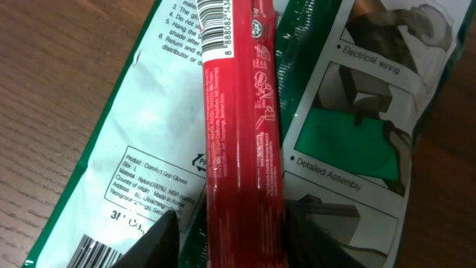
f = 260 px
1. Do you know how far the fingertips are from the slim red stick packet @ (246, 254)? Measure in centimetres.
1.1 cm.
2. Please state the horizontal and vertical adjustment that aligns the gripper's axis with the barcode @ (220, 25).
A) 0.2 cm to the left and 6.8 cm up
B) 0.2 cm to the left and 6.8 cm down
A) 0.2 cm to the left and 6.8 cm up
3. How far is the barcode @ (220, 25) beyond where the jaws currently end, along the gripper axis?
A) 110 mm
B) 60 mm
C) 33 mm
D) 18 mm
C) 33 mm
